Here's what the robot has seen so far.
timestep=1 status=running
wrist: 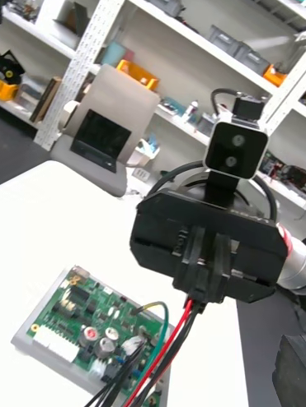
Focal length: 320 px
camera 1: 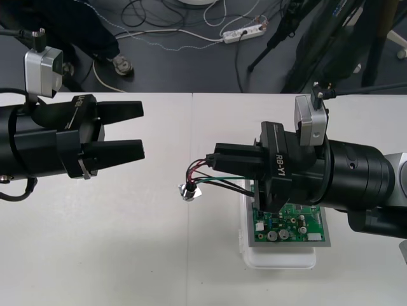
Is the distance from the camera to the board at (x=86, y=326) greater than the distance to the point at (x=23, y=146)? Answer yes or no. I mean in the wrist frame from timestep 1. no
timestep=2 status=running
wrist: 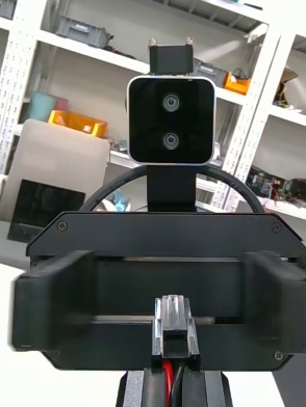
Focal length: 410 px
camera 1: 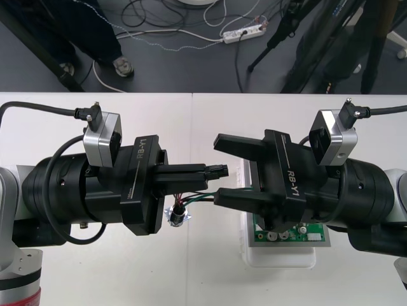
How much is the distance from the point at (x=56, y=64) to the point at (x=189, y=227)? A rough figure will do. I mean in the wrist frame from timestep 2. about 2.8 meters
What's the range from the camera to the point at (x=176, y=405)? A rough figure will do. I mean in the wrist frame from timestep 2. about 0.1 meters
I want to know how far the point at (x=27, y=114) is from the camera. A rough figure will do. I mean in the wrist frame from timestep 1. about 2.6 meters
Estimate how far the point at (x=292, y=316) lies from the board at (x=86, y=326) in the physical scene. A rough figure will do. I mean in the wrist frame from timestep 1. about 2.7 meters
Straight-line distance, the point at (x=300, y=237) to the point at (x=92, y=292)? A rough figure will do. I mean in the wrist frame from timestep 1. about 2.9 meters
